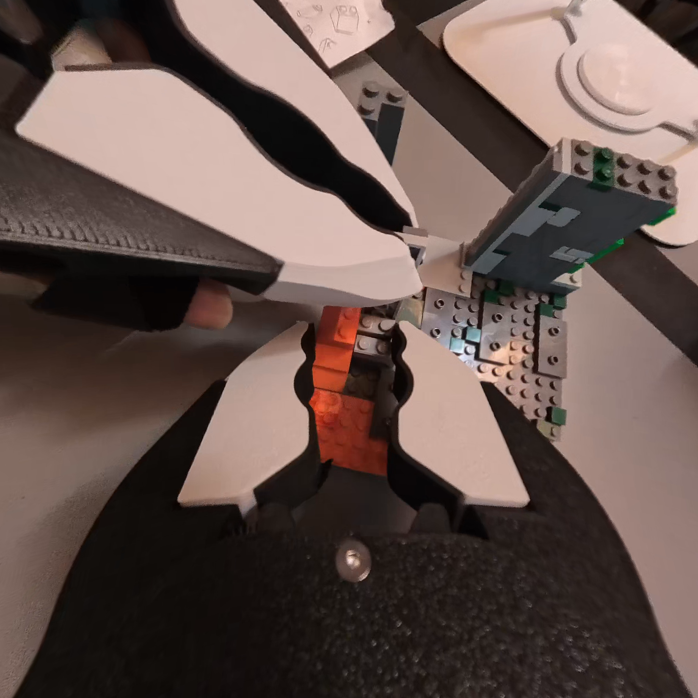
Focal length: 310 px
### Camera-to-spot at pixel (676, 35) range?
133.8 cm

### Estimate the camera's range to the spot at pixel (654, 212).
11.0 cm

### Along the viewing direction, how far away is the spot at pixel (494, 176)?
19.3 cm

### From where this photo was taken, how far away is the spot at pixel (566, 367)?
15.6 cm

